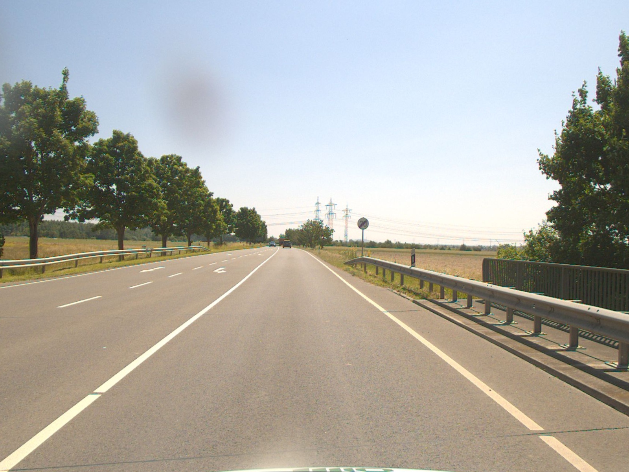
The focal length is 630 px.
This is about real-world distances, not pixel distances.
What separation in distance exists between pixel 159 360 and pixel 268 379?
168 centimetres

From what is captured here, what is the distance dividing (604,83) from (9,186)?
2589cm

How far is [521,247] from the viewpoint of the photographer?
2285cm

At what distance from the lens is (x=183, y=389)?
20.9 ft

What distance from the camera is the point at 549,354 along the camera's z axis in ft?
26.7

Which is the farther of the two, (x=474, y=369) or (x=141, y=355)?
(x=141, y=355)

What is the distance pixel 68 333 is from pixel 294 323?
3860 millimetres

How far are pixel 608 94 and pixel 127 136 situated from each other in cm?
3461

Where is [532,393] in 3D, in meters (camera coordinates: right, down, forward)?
(2.16, 1.48, 6.30)

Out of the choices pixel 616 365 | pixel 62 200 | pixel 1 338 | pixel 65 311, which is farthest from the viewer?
pixel 62 200

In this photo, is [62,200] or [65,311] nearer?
[65,311]

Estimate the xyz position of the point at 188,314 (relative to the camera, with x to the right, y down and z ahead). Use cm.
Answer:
(-254, 151, 1280)

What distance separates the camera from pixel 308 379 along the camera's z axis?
6845 millimetres

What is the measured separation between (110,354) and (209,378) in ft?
6.75

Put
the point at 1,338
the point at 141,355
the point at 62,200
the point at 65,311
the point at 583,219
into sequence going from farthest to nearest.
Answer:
the point at 62,200 → the point at 583,219 → the point at 65,311 → the point at 1,338 → the point at 141,355

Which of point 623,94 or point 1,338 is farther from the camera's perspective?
point 623,94

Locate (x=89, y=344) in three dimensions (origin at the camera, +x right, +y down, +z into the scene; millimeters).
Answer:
(-3162, 1454, 8887)

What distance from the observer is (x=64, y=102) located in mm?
32156

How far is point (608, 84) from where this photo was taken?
2088cm

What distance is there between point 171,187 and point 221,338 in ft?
174

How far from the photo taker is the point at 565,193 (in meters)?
20.9

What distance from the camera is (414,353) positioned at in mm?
8406

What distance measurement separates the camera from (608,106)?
21.1m
